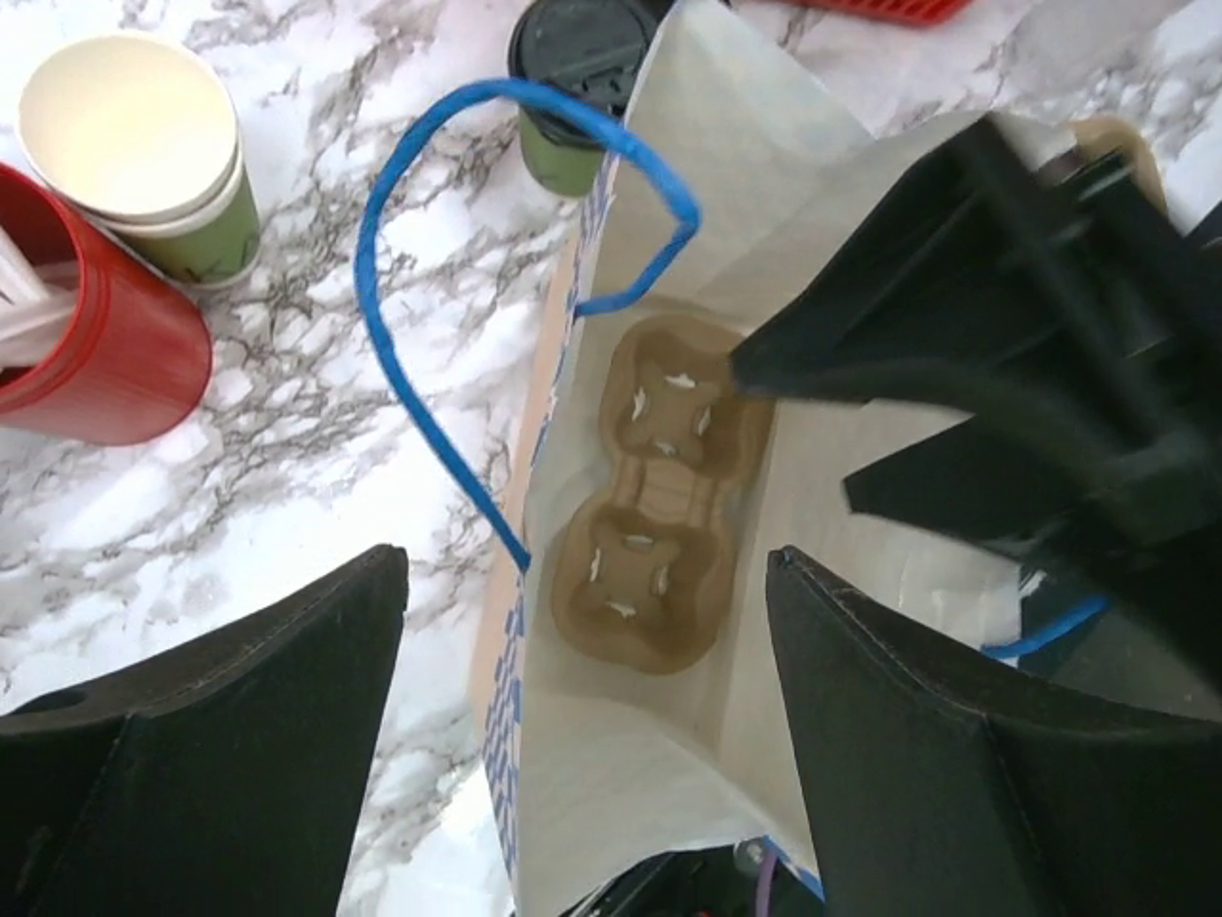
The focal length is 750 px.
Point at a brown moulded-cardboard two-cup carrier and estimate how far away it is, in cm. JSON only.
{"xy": [659, 497], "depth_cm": 45.6}
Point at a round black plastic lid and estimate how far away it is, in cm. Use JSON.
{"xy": [579, 58], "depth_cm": 38.4}
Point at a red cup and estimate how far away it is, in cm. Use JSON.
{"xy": [86, 325], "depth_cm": 31.1}
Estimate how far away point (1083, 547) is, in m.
0.195
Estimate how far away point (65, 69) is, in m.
0.331
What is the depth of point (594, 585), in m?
0.460
